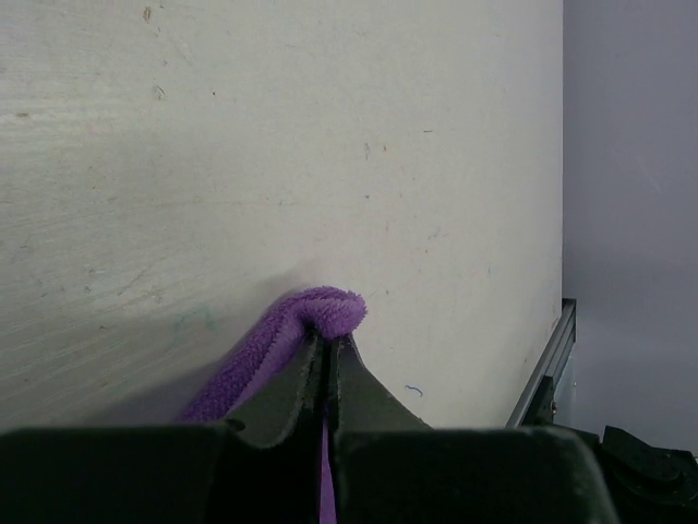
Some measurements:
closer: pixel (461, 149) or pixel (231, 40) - Pixel (231, 40)
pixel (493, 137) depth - 326 millimetres
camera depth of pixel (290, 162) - 151 millimetres
